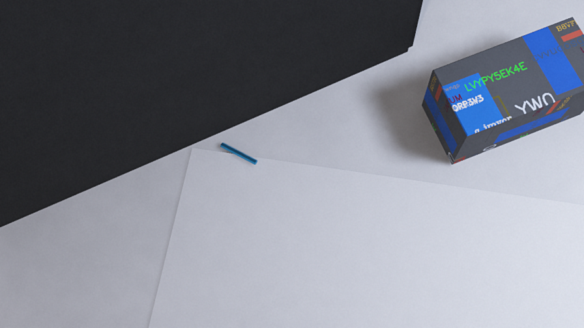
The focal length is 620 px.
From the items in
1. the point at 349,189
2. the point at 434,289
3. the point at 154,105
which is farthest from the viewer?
the point at 349,189

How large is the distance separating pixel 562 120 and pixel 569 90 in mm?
73

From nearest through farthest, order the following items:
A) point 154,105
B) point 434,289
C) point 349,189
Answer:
point 154,105, point 434,289, point 349,189

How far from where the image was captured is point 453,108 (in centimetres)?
51.5

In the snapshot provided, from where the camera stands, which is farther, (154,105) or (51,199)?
(51,199)

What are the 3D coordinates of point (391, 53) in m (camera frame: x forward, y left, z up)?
(0.605, -0.097, 0.108)

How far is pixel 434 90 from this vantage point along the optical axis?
0.543 metres

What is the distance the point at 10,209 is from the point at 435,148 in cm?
39.5

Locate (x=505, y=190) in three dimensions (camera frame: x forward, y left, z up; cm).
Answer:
(56.5, -19.4, -2.4)

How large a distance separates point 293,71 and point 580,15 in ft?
0.983

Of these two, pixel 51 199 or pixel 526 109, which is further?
pixel 51 199

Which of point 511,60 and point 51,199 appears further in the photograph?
point 51,199

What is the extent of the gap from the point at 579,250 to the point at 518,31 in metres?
0.222

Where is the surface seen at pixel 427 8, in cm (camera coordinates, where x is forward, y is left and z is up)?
(63.2, -13.8, 15.9)

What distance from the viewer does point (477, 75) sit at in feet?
1.716

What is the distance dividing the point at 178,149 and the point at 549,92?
336 millimetres

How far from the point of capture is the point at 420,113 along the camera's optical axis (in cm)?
59.5

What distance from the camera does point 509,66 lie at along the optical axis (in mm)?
524

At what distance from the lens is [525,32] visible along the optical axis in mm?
615

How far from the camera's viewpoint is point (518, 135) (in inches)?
22.28

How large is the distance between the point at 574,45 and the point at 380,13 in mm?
167

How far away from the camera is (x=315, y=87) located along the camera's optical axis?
60.1 centimetres

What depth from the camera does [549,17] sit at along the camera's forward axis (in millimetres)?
619
